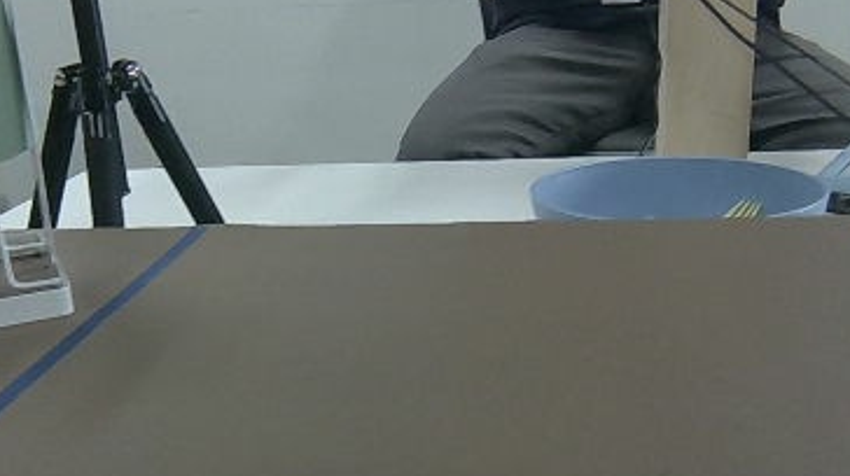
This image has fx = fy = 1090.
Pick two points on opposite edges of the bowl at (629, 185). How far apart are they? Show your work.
Physical span ≈ 19.8 cm
Edge pixels: (531, 187), (827, 187)
Apparent span = 827 − 531 = 296 px
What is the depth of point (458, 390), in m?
0.430
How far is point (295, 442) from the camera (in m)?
0.395
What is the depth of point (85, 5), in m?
0.812
